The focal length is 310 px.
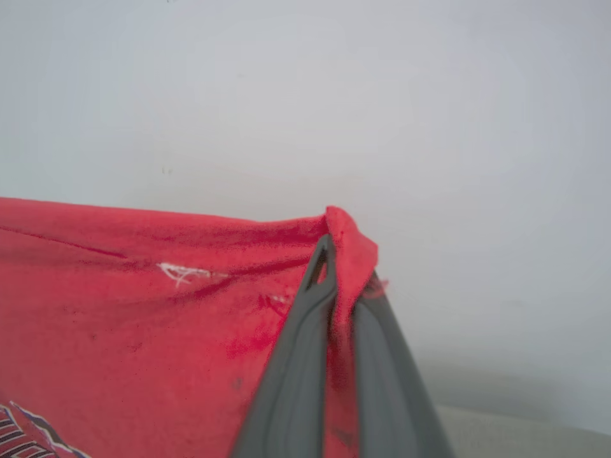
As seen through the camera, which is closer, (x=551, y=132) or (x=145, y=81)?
(x=551, y=132)

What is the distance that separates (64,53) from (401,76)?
46.9cm

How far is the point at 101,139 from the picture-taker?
516mm

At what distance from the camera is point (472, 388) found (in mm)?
496

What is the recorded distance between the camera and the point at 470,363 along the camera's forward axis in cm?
48.4

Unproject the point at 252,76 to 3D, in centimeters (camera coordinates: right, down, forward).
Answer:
(-6.5, -19.2, 39.2)

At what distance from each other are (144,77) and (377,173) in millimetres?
344

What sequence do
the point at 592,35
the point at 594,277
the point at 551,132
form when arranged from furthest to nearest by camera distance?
the point at 594,277, the point at 551,132, the point at 592,35

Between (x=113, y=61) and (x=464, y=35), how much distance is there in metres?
0.449

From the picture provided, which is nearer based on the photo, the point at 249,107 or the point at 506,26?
the point at 506,26

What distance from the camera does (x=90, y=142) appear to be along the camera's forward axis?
526mm

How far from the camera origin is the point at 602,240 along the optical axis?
0.361 meters

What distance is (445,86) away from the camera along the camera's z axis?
334mm

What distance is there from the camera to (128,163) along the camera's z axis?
0.526 m

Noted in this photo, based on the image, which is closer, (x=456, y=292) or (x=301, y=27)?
(x=301, y=27)

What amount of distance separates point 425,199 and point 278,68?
0.252 m

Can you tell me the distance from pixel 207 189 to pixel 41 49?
0.305 meters

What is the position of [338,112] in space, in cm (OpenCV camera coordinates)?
(4.2, -14.6, 38.3)

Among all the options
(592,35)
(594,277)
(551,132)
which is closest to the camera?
(592,35)

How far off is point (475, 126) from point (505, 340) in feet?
1.091

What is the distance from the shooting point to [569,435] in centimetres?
34.1

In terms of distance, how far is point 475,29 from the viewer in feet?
0.983

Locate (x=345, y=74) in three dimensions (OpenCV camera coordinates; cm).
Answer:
(4.7, -18.3, 35.9)
